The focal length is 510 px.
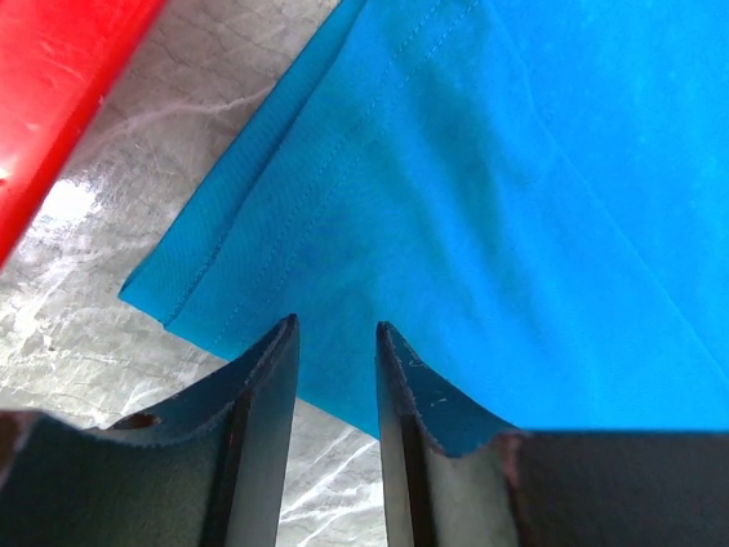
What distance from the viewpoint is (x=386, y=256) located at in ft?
0.542

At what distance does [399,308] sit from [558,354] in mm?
79

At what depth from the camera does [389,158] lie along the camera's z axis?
0.151m

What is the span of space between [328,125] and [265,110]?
18 mm

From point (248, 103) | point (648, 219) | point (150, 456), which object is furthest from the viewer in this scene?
point (648, 219)

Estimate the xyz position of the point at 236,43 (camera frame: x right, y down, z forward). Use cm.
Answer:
(-3.3, -6.0, 12.9)

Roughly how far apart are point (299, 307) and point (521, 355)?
96 mm

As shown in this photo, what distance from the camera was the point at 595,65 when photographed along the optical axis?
0.535ft

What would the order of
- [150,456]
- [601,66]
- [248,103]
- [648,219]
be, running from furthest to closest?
[648,219] → [601,66] → [248,103] → [150,456]

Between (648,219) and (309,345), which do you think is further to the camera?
(648,219)

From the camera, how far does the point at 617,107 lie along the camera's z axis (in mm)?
172

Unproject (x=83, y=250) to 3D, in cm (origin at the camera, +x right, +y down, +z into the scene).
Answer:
(-7.8, -0.6, 13.7)

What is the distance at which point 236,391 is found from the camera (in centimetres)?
8.9

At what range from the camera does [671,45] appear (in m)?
0.169

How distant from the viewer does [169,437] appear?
0.062 metres

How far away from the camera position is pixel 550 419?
0.738 ft

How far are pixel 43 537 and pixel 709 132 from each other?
227 millimetres

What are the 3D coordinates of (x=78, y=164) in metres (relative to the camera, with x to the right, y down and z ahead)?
(-0.074, -0.028, 0.128)

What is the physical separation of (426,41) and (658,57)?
3.40 inches

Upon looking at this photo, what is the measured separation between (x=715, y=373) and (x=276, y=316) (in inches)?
8.75

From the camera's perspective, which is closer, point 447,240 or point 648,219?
point 447,240

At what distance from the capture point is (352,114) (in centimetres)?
14.3

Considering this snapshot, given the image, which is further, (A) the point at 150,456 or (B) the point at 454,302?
(B) the point at 454,302
